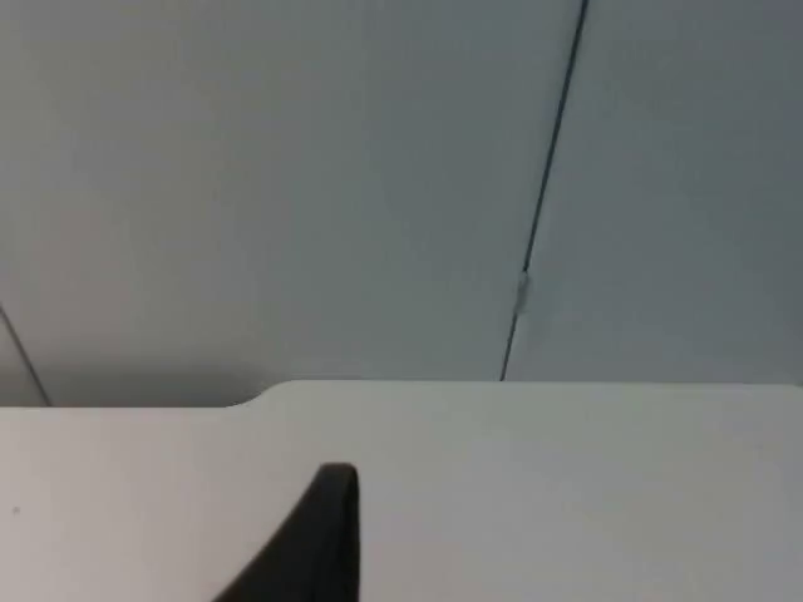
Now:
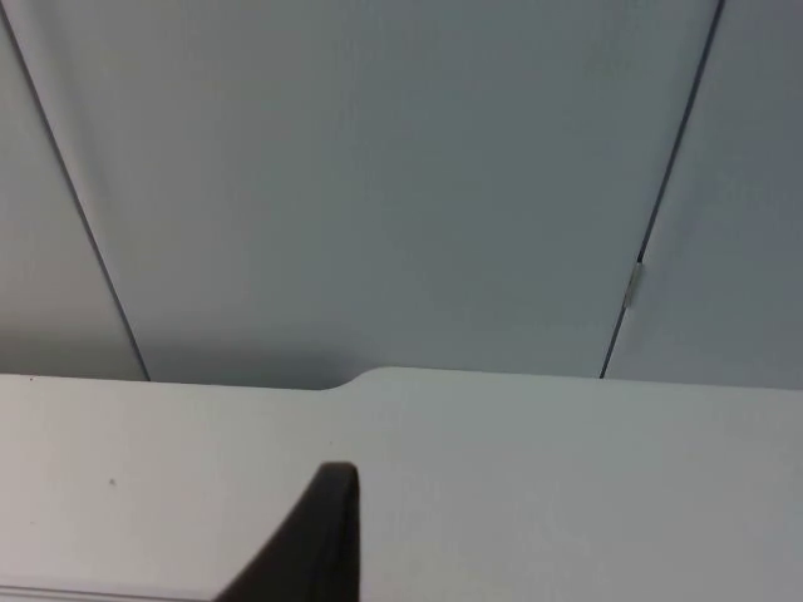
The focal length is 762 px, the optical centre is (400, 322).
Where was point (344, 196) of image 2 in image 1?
[238, 215]
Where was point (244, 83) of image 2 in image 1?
[127, 107]
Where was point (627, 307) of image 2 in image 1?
[519, 313]
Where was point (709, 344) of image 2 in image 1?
[596, 344]
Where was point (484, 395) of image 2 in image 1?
[389, 404]
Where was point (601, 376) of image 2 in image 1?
[502, 379]
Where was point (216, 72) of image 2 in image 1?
[98, 97]
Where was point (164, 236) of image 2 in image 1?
[56, 260]
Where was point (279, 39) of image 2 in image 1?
[160, 65]
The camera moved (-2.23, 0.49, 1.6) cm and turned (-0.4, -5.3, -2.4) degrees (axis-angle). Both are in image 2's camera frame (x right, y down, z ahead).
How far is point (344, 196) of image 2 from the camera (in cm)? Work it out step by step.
In image 1: (238, 215)
Lens distortion: small
Without the rotation = (238, 215) rotated by (0.4, 5.3, 2.4) degrees = (315, 206)
Parallax in x = 315 - 344 = -29 px
Pixels from centre = 315 - 400 = -85 px
Depth = (focal length * move right - pixels from centre * move ahead) / parallax = (762 * (-2.23) - (-85) * 1.6) / (-29) = (-1699.26 - (-136)) / (-29) = -1563.26 / (-29) = 53.9 cm
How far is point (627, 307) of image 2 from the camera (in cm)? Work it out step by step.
In image 1: (519, 313)
Lens distortion: small
Without the rotation = (519, 313) rotated by (0.4, 5.3, 2.4) degrees = (593, 314)
Parallax in x = 593 - 627 = -34 px
Pixels from centre = 593 - 400 = 193 px
Depth = (focal length * move right - pixels from centre * move ahead) / parallax = (762 * (-2.23) - 193 * 1.6) / (-34) = (-1699.26 - 308.8) / (-34) = -2008.06 / (-34) = 59.1 cm
